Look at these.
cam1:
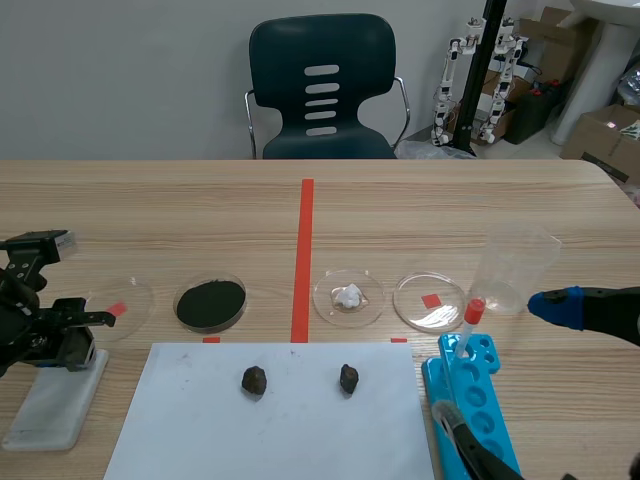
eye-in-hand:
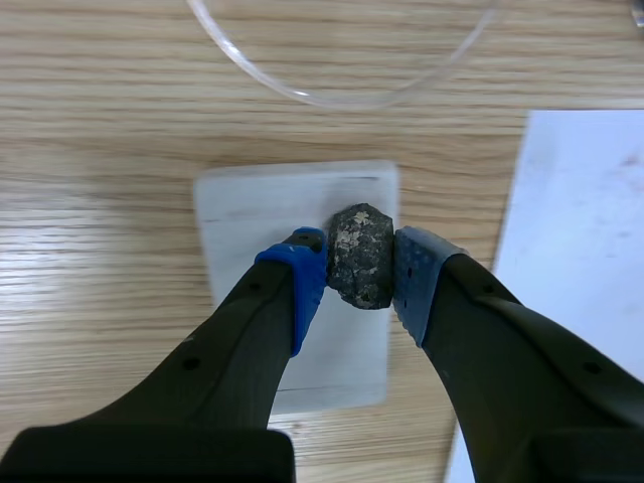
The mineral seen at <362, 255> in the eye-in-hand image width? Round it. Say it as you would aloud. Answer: two centimetres
